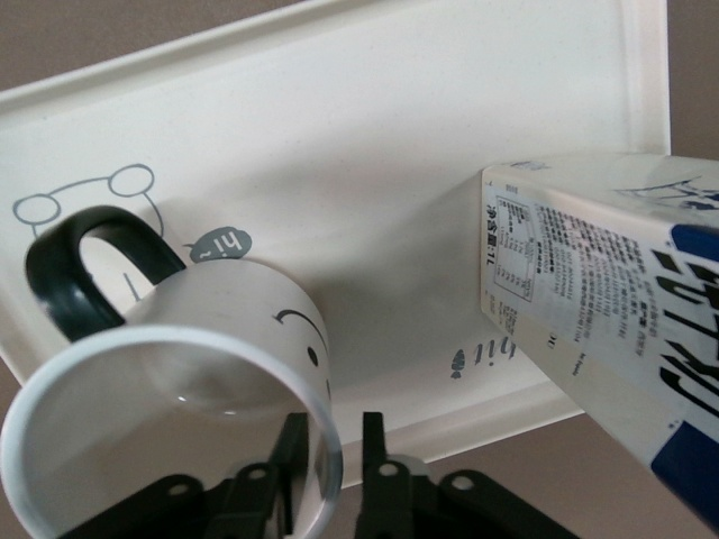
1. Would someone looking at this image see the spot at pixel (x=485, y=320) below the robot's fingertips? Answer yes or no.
No.
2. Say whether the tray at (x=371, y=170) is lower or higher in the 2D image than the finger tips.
The tray at (x=371, y=170) is higher in the 2D image.
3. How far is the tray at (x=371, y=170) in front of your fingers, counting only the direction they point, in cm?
4 centimeters along the approach axis.
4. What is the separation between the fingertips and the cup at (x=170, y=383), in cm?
Roughly 9 centimeters.
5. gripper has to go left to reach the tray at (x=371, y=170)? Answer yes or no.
no
